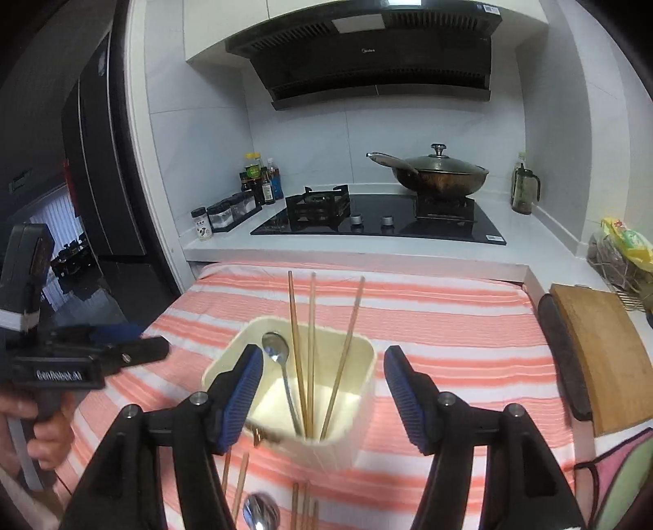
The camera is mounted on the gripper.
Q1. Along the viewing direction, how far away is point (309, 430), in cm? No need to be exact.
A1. 28

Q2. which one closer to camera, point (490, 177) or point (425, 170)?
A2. point (425, 170)

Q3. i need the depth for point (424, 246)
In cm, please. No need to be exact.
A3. 55

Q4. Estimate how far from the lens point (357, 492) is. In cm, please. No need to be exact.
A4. 21

